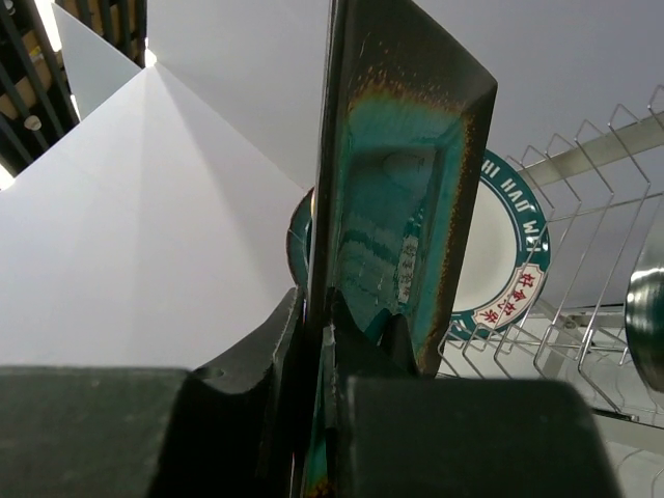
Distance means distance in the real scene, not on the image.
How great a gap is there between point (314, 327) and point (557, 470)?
0.088 m

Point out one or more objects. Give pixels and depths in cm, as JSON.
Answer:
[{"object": "white green-rimmed plate", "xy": [507, 249], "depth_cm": 39.5}]

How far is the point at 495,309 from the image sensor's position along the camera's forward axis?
1.200 feet

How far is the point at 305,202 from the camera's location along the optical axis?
496 millimetres

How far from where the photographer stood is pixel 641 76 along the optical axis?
402 mm

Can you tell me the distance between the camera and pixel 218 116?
0.965m

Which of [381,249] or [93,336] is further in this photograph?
[93,336]

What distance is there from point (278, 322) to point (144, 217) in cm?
85.4

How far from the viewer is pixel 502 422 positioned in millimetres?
31

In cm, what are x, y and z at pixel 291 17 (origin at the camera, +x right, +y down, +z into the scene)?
(-6.3, -36.2, 61.2)

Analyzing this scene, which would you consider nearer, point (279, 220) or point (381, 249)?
point (381, 249)

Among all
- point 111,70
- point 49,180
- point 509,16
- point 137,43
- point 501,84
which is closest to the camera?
point 509,16

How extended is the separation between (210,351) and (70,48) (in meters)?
0.930

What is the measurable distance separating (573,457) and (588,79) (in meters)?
0.521

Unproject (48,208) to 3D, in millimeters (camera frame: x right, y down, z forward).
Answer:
(-568, -94, 803)

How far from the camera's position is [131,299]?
828mm

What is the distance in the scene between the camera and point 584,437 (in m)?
0.030

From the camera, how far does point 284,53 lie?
2.235 ft
